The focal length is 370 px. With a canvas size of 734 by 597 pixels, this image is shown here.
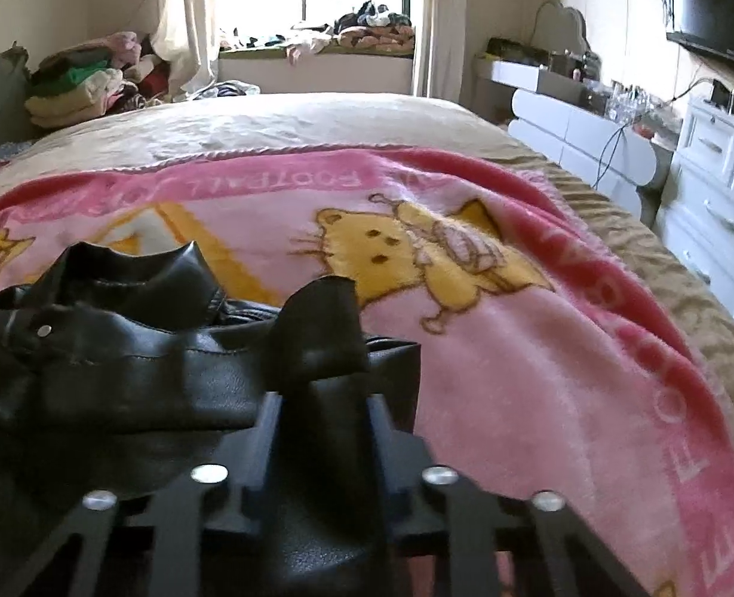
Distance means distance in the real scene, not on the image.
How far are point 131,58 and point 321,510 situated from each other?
2390 millimetres

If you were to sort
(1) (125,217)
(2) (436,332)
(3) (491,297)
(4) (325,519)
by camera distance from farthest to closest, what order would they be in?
(1) (125,217) > (3) (491,297) > (2) (436,332) > (4) (325,519)

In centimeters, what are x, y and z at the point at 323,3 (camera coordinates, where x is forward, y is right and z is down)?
(226.0, -25.8, -240.7)

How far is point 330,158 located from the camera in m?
0.52

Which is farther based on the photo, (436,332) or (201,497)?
(436,332)

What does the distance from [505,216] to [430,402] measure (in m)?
0.25

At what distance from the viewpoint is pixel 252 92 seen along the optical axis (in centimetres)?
202.6

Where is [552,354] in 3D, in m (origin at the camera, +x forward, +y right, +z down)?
(0.224, 0.126, 0.036)

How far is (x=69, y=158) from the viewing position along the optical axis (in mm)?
723

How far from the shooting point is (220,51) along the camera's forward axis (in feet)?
6.76

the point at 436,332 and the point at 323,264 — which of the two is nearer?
the point at 436,332

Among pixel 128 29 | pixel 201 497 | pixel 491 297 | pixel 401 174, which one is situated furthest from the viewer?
pixel 128 29

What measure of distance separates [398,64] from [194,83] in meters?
1.42

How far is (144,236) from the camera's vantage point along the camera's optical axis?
33.4 cm

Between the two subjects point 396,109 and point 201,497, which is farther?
point 396,109

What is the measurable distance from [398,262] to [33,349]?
272 millimetres

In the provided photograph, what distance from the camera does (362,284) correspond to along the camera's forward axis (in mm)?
278

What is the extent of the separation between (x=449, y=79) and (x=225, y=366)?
2.68 metres

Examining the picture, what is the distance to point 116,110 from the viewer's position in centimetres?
140.0

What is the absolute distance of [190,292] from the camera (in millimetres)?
222

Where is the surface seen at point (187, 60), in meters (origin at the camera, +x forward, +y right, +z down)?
(1.839, -1.121, -1.606)

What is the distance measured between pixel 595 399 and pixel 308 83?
8.750 ft

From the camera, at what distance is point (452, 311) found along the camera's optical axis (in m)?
0.26
